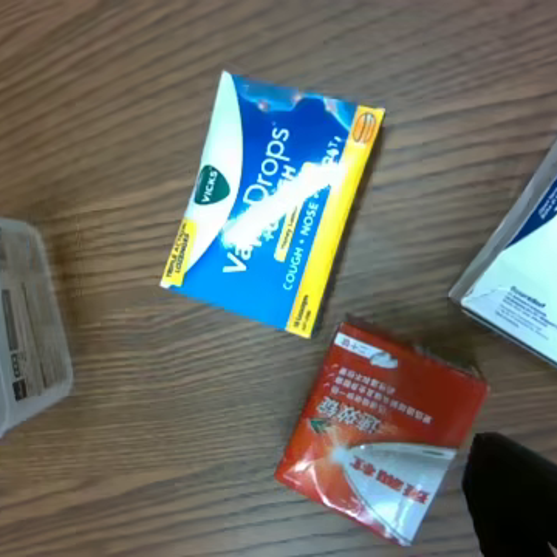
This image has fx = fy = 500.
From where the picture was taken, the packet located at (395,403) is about 23.0 cm away.
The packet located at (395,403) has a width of 6.7 cm.
